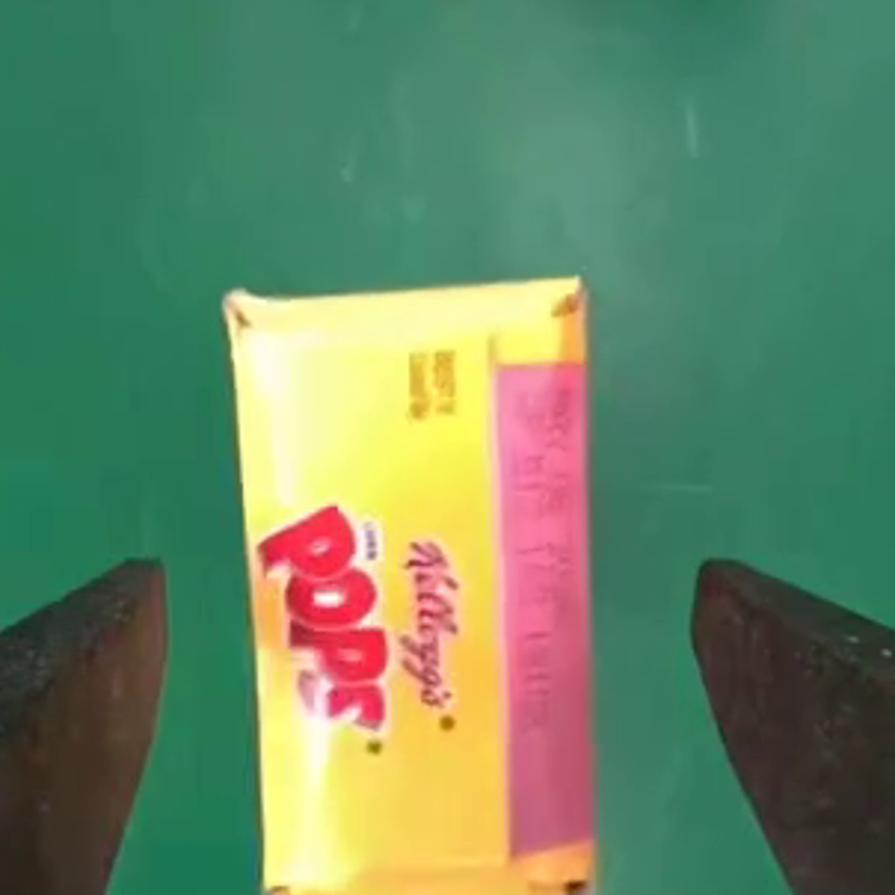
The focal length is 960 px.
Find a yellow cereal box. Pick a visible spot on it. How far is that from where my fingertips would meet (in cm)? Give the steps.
Where the fingertips would meet: at (435, 600), depth: about 11.0 cm
Yellow cereal box: at (413, 392), depth: about 10.5 cm
Ahead = object depth - fingertip depth = 10.5 - 11.0 = -0.5 cm
Right of the fingertips: about -0.3 cm
Down from the fingertips: about -2.3 cm
Straight-line distance = sqrt(ahead^2 + right^2 + down^2) = sqrt((-0.5)^2 + (-0.3)^2 + (-2.3)^2) = 2.4 cm
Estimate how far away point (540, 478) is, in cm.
10.5
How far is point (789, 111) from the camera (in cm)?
21.6
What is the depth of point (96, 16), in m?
0.227
